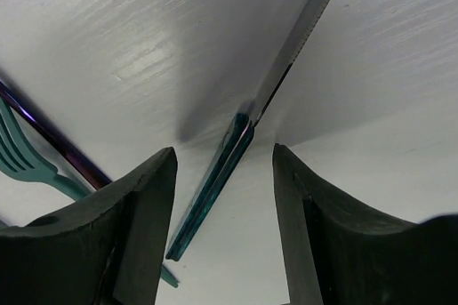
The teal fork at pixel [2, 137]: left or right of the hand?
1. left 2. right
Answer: 1.
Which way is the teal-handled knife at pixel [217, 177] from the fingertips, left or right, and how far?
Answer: 0.4 cm to the left
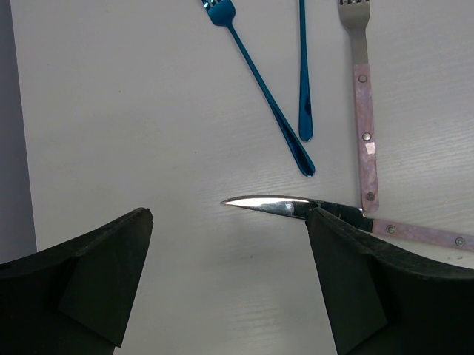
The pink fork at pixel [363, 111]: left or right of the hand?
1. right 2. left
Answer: 1.
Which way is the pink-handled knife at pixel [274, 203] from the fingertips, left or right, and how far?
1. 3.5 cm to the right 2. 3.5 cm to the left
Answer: 1.
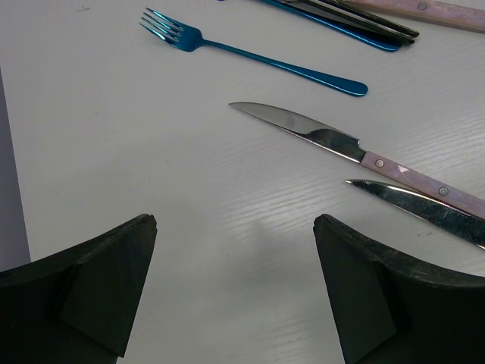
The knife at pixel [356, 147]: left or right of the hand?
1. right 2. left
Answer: 1.
